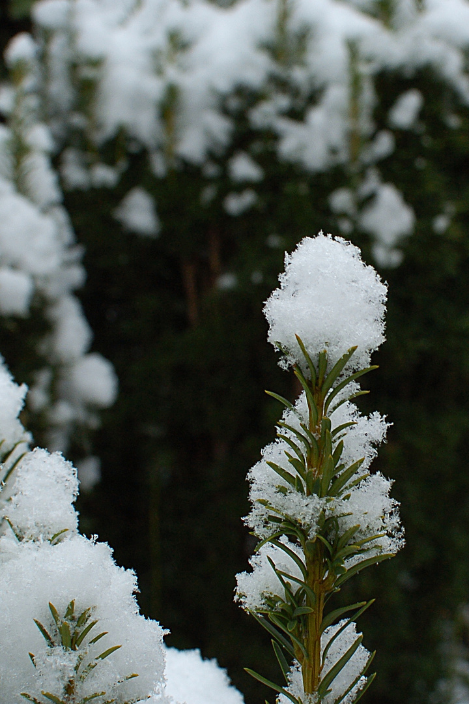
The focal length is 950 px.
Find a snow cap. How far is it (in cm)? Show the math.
Location: (327, 302)
Endpoints: (326, 235), (329, 366)
Apparent span = √((329 − 326)² + (366 − 235)²) = 131 px
Real span ≈ 4.3 cm
Depth = focal length × real span ÷ apparent span = 950 × 4.3 ÷ 131 = 31.2 cm
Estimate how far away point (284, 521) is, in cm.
30.8
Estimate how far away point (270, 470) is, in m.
0.323
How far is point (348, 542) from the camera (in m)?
0.308
